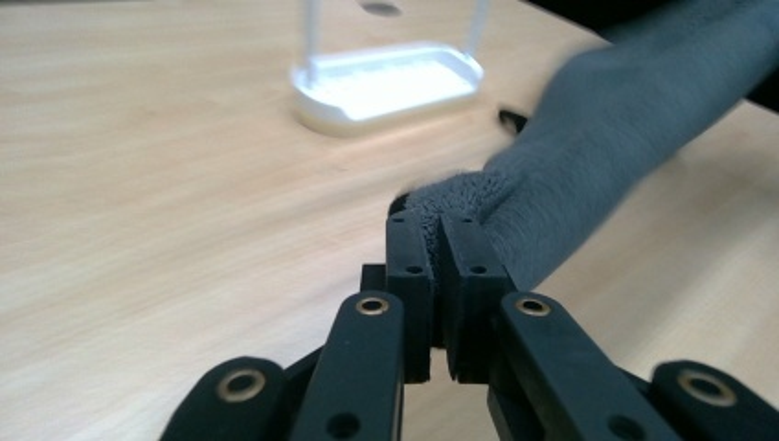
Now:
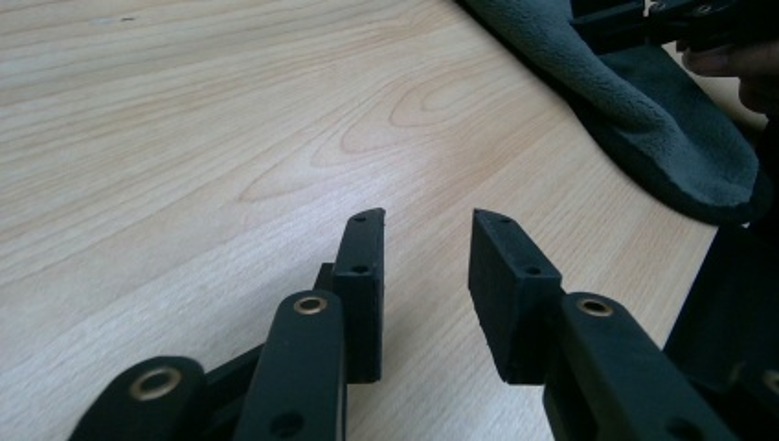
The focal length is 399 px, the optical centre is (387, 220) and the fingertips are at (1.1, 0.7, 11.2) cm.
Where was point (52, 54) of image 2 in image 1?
[303, 195]
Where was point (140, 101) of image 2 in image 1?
[354, 227]
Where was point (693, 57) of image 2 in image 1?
out of view
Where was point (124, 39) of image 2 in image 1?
[341, 183]
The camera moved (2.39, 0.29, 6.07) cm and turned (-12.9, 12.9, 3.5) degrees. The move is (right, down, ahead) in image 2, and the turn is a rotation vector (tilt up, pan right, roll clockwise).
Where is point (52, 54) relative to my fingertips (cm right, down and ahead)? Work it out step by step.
In image 1: (303, 195)
Lens distortion: small
Corrected for the turn = (303, 195) rotated by (12.9, -12.9, -3.5) degrees = (192, 105)
Disparity in x = 192 − 52 = 140 px
Pixels from centre = 192 − 387 = -195 px
Depth = (focal length × move right − pixels from centre × move ahead) / disparity = (399 × 2.39 − (-195) × 6.07) / 140 = (953.61 − (-1183.65)) / 140 = 2137.26 / 140 = 15.3 cm
Right of the camera ≈ -13.0 cm
Down from the camera ≈ -6.4 cm
Offset = (right, down, depth) − fingertips = (-13.0, -6.4, 15.3) − (1.1, 0.7, 11.2) = (-14.1, -7.1, 4.1) cm
Between the fingers? no
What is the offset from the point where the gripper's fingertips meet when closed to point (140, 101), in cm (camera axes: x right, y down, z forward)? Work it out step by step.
In image 1: (354, 227)
Lens distortion: small
Corrected for the turn = (354, 227) rotated by (12.9, -12.9, -3.5) degrees = (256, 139)
Disparity in x = 256 − 140 = 116 px
Pixels from centre = 256 − 387 = -131 px
Depth = (focal length × move right − pixels from centre × move ahead) / disparity = (399 × 2.39 − (-131) × 6.07) / 116 = (953.61 − (-795.17)) / 116 = 1748.78 / 116 = 15.1 cm
Right of the camera ≈ -9.5 cm
Down from the camera ≈ -4.5 cm
Offset = (right, down, depth) − fingertips = (-9.5, -4.5, 15.1) − (1.1, 0.7, 11.2) = (-10.6, -5.2, 3.9) cm
Between the fingers? no
